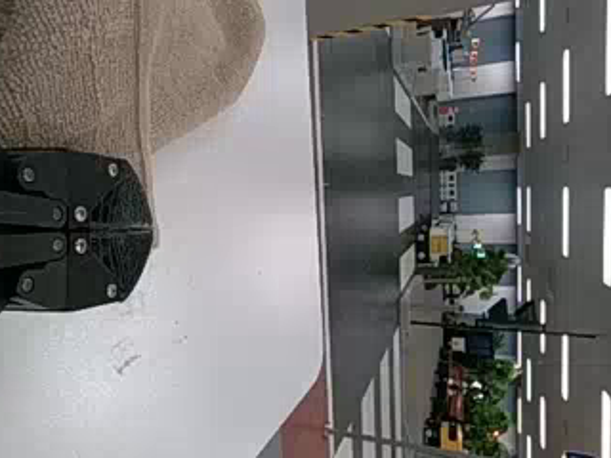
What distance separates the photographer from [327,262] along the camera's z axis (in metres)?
3.17

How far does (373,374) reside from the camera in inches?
177.52

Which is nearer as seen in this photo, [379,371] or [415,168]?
[379,371]

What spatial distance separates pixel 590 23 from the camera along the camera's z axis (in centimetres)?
597.4

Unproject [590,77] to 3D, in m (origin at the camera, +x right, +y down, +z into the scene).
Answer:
(4.080, -2.174, 6.004)

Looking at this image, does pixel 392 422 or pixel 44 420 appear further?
pixel 392 422

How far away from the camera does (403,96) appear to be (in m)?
7.18

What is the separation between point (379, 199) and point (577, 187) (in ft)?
12.73

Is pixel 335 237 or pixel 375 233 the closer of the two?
pixel 335 237

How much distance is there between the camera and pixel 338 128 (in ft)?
11.57

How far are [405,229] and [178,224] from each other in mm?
7002

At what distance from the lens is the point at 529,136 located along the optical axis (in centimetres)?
1072.8

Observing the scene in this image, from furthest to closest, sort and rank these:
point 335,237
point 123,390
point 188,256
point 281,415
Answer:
point 335,237
point 281,415
point 188,256
point 123,390

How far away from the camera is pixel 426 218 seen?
1066.2cm

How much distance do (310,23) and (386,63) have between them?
3.46 metres

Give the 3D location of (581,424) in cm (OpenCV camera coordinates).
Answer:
(435.7, 310.0, 665.1)

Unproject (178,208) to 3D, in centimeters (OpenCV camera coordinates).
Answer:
(-8.7, -1.4, 28.0)

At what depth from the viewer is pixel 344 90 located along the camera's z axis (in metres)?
3.71

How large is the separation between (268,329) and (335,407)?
10.330 feet

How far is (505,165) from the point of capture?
1320.4cm

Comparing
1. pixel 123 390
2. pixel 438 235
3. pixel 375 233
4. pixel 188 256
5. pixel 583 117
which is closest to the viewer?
pixel 123 390

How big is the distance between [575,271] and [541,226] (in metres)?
3.11

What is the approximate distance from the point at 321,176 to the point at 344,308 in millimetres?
1214
